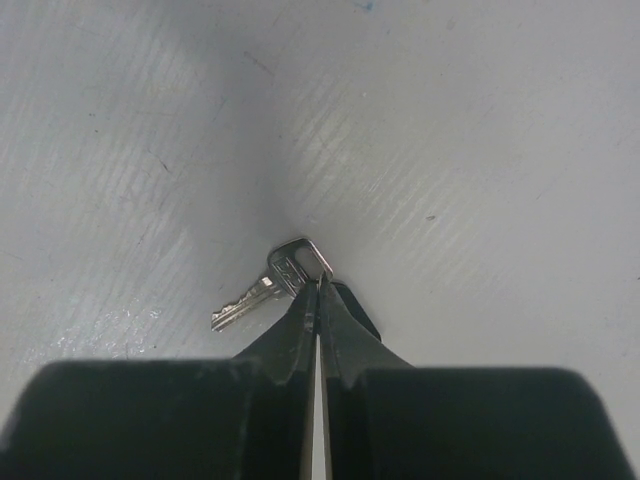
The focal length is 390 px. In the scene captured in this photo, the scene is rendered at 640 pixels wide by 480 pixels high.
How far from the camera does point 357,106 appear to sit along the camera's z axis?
12.9 centimetres

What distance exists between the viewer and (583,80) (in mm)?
143

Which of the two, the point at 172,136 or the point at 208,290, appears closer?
the point at 172,136

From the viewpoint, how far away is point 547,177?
15.8 centimetres

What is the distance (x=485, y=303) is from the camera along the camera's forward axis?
7.19 inches

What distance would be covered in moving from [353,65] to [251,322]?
0.10 metres

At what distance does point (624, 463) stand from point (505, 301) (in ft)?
0.56

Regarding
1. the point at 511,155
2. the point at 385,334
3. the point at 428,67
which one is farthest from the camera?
the point at 385,334

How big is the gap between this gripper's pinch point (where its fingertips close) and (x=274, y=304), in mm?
20

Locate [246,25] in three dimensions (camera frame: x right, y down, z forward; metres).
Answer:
(-0.022, -0.064, 0.112)

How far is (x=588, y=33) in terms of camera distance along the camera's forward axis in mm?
135

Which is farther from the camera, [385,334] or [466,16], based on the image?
[385,334]

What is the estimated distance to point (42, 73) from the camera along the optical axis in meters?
0.11

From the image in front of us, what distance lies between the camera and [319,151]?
13.3 centimetres

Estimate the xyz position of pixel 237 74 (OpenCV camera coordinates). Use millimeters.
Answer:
(-25, -52, 117)

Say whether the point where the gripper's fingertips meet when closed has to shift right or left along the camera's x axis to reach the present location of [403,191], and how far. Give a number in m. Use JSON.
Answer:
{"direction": "right", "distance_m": 0.032}

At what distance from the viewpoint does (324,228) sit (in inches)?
5.78

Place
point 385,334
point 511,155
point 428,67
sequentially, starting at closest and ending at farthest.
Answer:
point 428,67 < point 511,155 < point 385,334

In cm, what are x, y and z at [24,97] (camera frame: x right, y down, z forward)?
(-8.3, -4.1, 10.8)

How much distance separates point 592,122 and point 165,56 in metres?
0.16

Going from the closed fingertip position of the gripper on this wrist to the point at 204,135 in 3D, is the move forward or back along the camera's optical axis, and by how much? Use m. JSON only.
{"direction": "back", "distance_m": 0.026}

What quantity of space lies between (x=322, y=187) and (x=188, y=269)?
57mm

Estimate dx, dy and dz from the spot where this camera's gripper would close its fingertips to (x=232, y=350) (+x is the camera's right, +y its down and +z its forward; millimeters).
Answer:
(-36, 26, 14)

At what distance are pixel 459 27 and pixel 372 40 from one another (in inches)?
1.17

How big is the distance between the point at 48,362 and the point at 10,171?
7.4 cm

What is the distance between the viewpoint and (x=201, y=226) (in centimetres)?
13.6

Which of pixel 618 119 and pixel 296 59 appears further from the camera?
pixel 618 119
